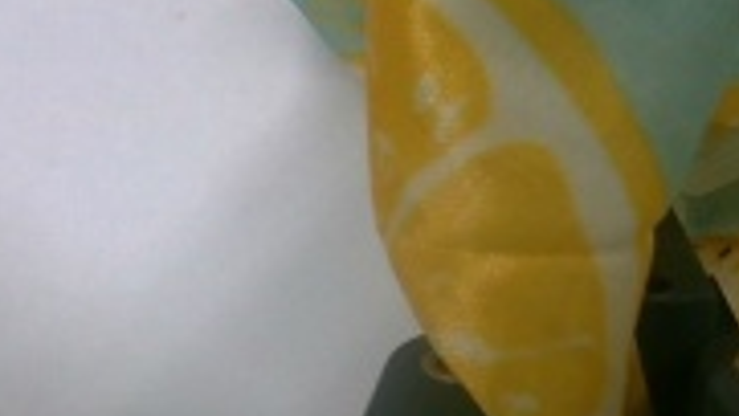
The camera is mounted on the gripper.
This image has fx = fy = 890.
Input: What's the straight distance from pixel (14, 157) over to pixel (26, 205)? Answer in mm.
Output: About 11 mm, straight-line.
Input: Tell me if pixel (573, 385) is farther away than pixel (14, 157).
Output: No.
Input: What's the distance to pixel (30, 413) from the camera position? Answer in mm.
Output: Approximately 150 mm.
